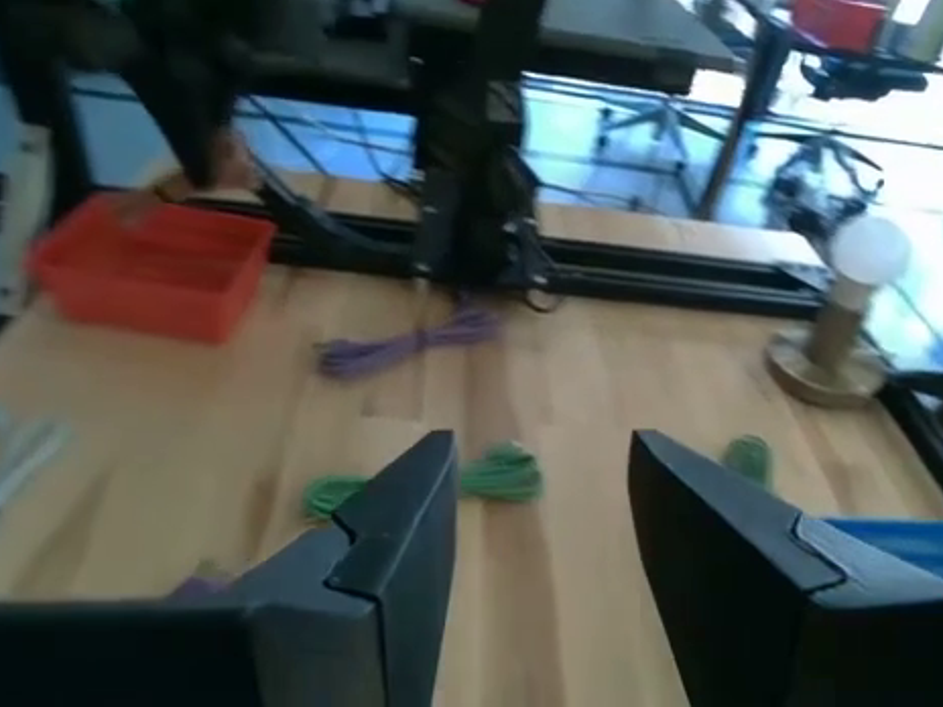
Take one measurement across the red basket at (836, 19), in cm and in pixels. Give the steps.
Real size ≈ 27.9 cm
Edge pixels: (793, 7), (877, 32)
Apparent size = √((877 − 793)² + (32 − 7)²) = 88 px
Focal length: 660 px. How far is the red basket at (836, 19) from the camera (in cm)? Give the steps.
Depth = focal length × real size ÷ apparent size = 660 × 27.9 ÷ 88 = 209.2 cm
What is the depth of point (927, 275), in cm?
275.1
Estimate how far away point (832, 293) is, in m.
0.55
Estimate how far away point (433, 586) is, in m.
0.08
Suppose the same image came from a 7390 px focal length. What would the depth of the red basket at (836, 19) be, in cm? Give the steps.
Depth = focal length × real size ÷ apparent size = 7390 × 27.9 ÷ 88 = 2343.0 cm
